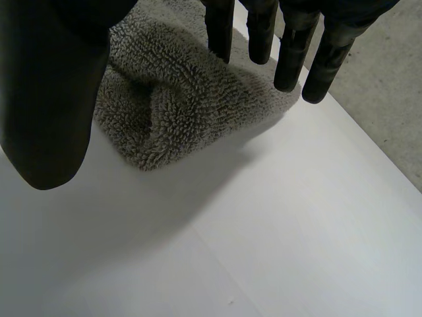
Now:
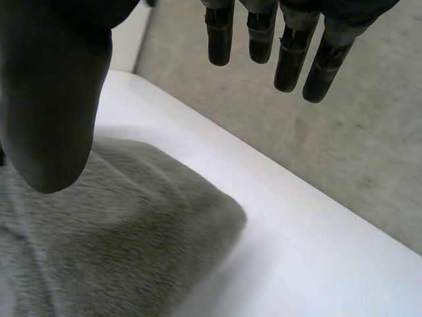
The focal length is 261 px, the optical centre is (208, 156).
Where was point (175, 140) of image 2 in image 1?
out of view
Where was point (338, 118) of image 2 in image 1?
out of view
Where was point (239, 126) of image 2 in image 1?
out of view
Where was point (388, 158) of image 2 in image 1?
[378, 31]
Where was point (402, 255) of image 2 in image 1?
[351, 126]
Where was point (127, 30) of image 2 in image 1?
out of view
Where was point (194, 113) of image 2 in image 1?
out of view
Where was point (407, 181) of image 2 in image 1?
[384, 60]
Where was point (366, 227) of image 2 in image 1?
[329, 99]
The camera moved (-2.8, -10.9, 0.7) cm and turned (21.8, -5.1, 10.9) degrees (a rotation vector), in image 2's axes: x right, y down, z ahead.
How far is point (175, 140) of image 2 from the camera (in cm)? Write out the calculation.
In image 1: out of view, so can't triangulate
Depth by eye ≈ 53.1 cm
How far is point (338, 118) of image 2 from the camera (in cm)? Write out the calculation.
In image 1: out of view, so can't triangulate
Depth by eye ≈ 57.1 cm
